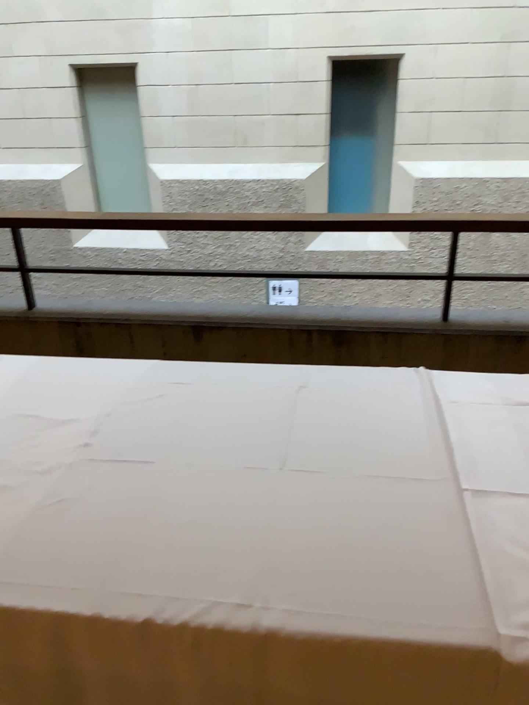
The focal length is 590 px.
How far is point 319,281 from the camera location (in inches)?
98.3

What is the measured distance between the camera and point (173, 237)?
8.25 ft

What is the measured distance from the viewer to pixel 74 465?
1.24 m

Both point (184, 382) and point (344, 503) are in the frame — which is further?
point (184, 382)

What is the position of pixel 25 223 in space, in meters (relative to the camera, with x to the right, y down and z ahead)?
(-1.04, -0.53, 2.56)

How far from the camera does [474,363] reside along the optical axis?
2334 mm

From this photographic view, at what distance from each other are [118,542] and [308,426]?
503mm

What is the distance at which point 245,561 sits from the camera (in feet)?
3.25

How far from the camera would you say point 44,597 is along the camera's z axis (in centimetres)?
95

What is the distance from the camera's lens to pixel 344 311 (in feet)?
8.23

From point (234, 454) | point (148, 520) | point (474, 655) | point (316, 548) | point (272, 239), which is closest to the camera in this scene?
point (474, 655)

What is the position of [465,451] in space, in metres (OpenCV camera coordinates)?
(0.43, 0.23, 1.25)

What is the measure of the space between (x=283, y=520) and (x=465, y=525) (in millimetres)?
329

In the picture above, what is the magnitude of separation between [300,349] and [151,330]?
674 mm

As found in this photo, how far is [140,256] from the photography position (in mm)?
2564

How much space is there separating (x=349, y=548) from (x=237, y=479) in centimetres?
28

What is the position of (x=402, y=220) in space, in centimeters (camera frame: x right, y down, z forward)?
(56, -50, 237)

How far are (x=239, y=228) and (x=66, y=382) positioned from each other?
1.15 m

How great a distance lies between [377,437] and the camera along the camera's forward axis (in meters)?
1.30

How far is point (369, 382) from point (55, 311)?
1.66m

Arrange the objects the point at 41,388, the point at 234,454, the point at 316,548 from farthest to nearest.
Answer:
the point at 41,388 → the point at 234,454 → the point at 316,548

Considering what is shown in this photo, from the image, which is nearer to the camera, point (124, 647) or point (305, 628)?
point (305, 628)

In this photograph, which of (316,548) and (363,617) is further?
(316,548)
